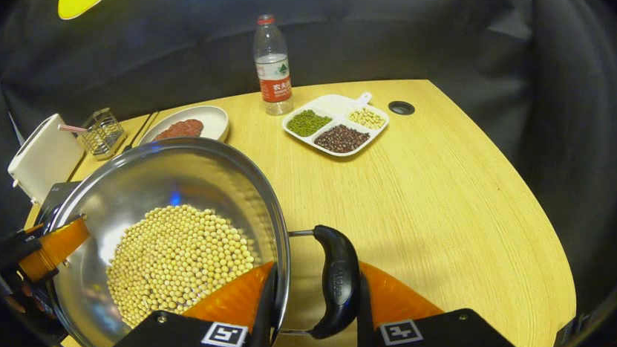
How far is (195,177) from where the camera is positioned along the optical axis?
0.724 ft

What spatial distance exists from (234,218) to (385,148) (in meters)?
0.258

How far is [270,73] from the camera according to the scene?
39.1cm

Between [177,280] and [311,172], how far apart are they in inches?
9.33

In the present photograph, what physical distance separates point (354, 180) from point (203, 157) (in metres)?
0.199

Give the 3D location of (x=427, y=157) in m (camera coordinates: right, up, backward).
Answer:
(0.182, 0.026, -0.332)

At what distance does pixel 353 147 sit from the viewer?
34.9 centimetres

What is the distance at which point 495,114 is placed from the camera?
498 mm

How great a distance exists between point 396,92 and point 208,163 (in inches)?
17.48

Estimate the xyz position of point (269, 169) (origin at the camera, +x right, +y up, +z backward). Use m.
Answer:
(-0.059, 0.007, -0.357)

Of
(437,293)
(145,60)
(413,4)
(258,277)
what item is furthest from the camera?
(145,60)

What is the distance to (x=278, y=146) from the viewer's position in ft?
1.293

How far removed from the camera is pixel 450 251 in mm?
224

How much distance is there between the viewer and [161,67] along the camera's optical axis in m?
0.457

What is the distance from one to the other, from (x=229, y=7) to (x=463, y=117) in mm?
561

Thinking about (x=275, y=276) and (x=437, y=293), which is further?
(x=437, y=293)

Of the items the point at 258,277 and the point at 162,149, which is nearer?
the point at 258,277

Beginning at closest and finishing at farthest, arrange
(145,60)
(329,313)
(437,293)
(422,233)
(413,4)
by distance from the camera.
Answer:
(329,313) < (437,293) < (422,233) < (413,4) < (145,60)

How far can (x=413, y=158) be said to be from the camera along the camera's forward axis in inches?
13.19

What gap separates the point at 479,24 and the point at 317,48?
1.394 ft

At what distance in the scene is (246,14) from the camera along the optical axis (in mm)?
395

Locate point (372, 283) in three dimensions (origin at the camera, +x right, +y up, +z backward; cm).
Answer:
(3.2, -6.3, -10.5)

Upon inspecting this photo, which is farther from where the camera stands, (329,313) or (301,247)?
(301,247)
